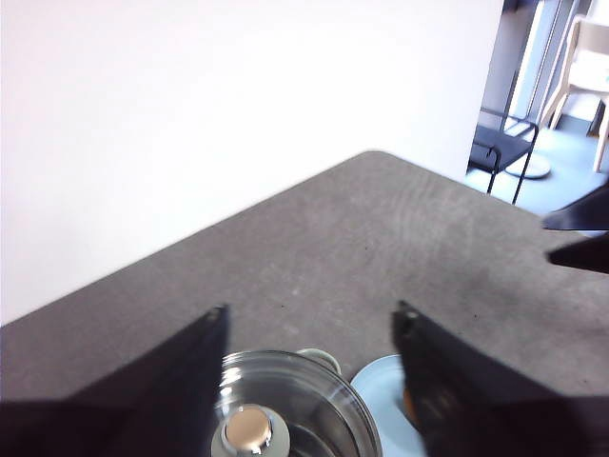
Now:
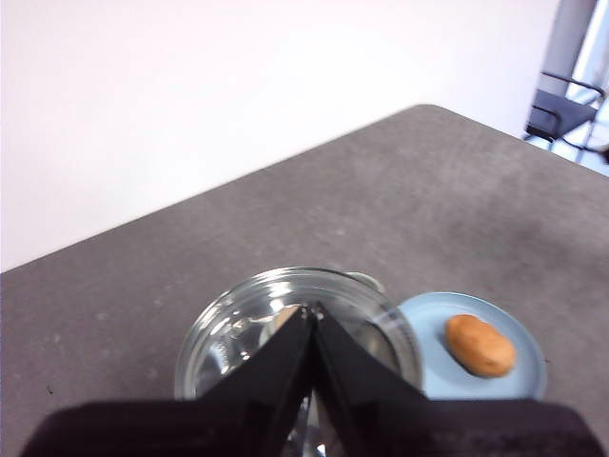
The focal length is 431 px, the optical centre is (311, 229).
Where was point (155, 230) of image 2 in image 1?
[98, 302]
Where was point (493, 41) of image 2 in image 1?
[432, 88]
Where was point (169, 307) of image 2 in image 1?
hidden
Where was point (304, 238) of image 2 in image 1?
[258, 301]
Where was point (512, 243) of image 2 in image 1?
[463, 293]
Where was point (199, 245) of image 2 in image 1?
[147, 316]
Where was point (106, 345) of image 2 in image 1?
hidden
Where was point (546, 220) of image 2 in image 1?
[493, 267]
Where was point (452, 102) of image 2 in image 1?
[398, 146]
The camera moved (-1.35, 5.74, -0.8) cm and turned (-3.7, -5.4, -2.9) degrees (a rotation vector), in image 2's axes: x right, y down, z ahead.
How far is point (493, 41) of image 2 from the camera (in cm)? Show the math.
Match in image 1: (432, 88)
Lens distortion: small
Corrected for the turn = (432, 88) rotated by (3.7, 5.4, 2.9) degrees = (489, 59)
Parallax in y = 59 − 41 = 18 px
Pixels from centre = 59 − 229 = -170 px
Depth = (focal length × move down − pixels from centre × move ahead) / parallax = (431 × 5.74 − (-170) × (-0.8)) / 18 = (2473.94 − 136) / 18 = 2337.94 / 18 = 129.9 cm
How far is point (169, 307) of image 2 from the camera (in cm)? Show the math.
Match in image 1: hidden, so can't triangulate
Depth by eye ≈ 65.8 cm
